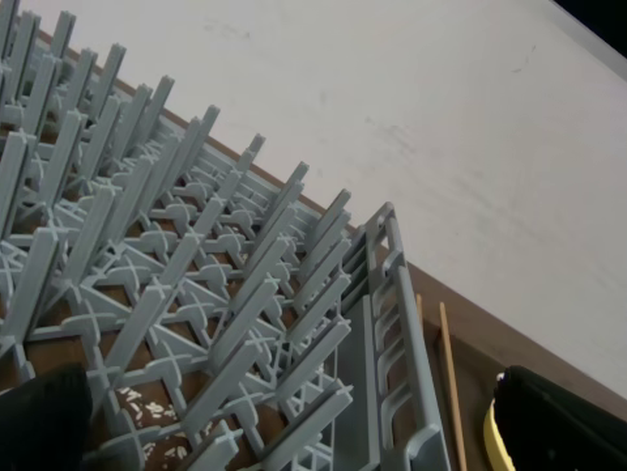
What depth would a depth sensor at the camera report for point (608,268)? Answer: About 25.4 inches
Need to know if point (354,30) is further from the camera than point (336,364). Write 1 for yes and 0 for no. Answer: 1
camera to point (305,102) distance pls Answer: About 22.3 inches
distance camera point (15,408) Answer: About 2.7 inches
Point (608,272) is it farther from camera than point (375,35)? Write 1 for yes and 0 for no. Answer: 1
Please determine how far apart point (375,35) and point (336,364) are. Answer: About 15.7 inches
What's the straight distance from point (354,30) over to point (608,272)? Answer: About 20.1 inches
